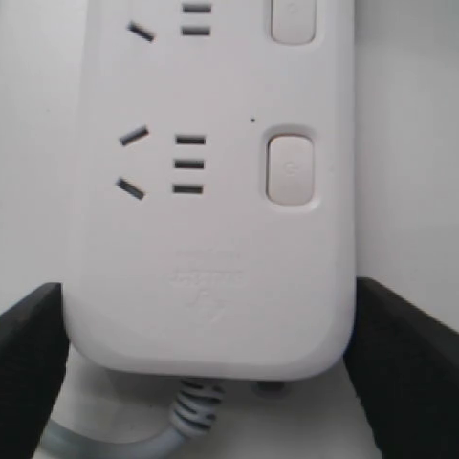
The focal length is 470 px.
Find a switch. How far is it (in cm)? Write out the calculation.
Position in the image: (290, 152)
Endpoints: (290, 135), (290, 205)
Apparent size = 205 - 135 = 70 px
Physical size ≈ 1.7 cm
Depth = focal length · physical size / apparent size = 470 · 1.7 / 70 = 11.4 cm
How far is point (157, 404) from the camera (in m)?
0.133
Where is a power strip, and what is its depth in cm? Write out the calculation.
Position in the image: (210, 265)
Endpoints: (76, 189), (352, 189)
Apparent size = 352 - 76 = 276 px
Physical size ≈ 6.7 cm
Depth = focal length · physical size / apparent size = 470 · 6.7 / 276 = 11.4 cm
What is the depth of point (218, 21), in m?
0.120
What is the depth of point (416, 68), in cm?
14.6
